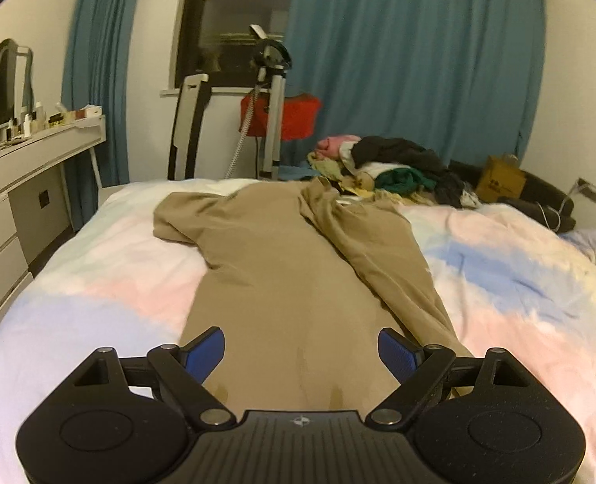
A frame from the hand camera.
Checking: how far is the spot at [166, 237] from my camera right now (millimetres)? 410
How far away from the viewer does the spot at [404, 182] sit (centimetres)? 123.4
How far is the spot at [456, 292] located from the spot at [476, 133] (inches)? 65.5
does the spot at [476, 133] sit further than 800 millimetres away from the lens yep
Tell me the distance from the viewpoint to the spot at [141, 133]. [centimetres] 155.7
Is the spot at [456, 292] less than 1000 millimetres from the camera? yep
